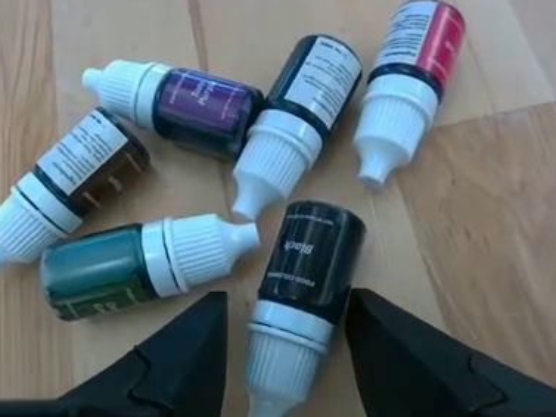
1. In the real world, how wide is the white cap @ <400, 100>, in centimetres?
1.5 cm.
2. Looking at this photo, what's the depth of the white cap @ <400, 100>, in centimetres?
10.8 cm.
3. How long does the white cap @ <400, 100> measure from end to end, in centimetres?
2.6 cm.
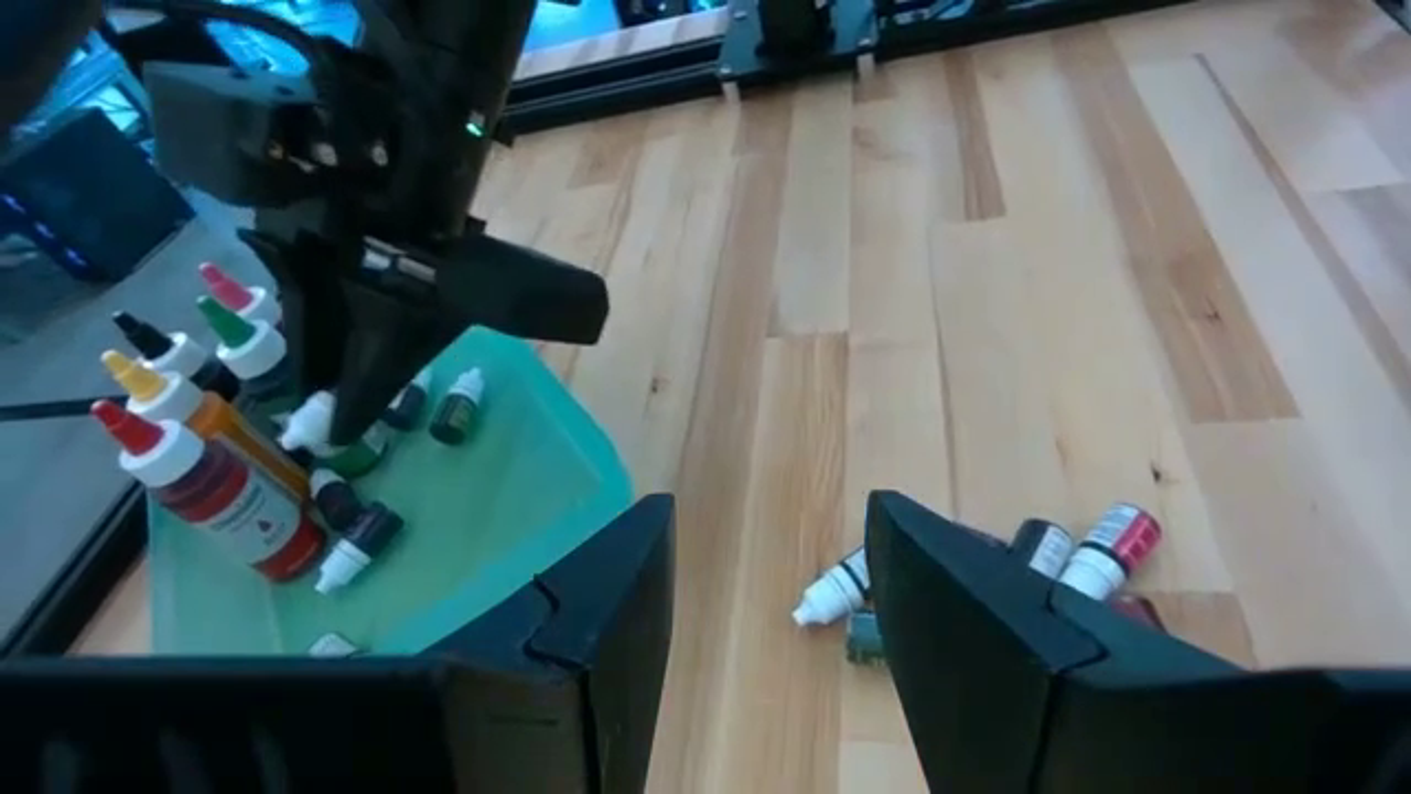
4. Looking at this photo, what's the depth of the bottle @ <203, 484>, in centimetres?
31.0 cm.
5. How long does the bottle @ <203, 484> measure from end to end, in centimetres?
11.7 cm.
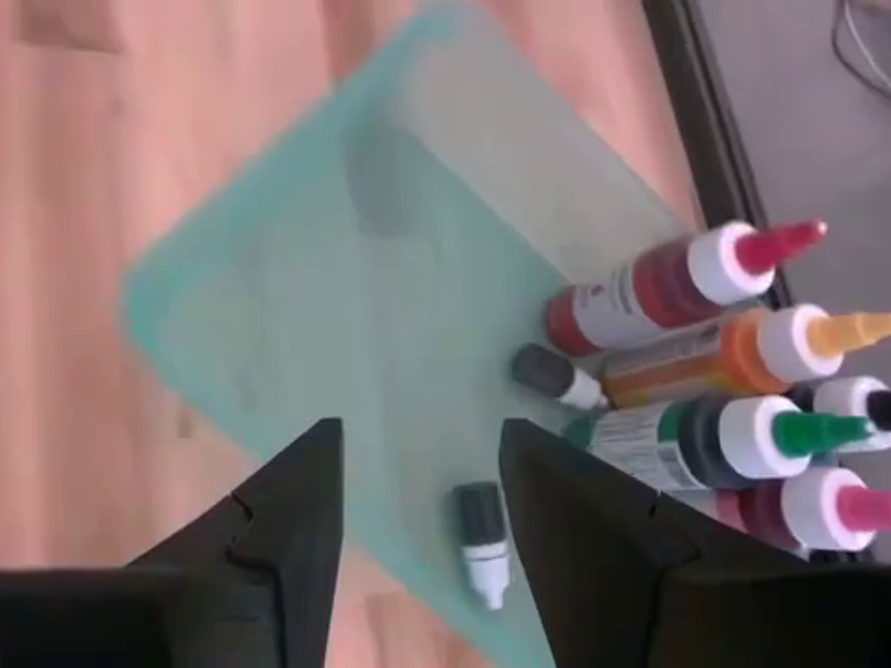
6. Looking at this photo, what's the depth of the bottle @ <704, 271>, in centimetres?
21.8 cm.
